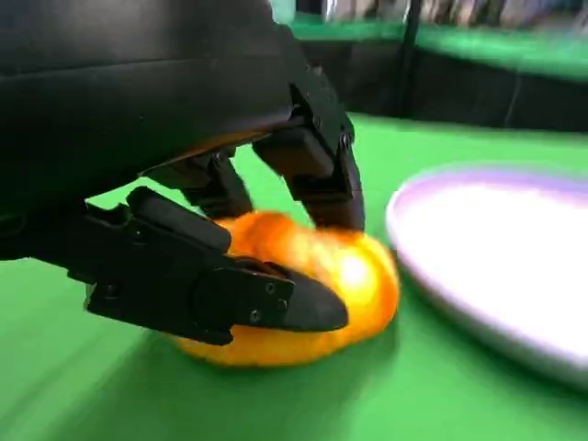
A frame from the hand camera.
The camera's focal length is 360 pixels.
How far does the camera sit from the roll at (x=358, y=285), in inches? Roughly 5.5 inches from the viewpoint.
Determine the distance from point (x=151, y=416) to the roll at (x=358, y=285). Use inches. roughly 3.4 inches
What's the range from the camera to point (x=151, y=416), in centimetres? I'd estimate 12.4 centimetres.
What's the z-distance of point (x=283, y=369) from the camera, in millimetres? Looks like 144 millimetres.
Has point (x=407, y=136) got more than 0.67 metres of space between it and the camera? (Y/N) N.
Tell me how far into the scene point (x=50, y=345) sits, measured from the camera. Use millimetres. It's 151 millimetres away.
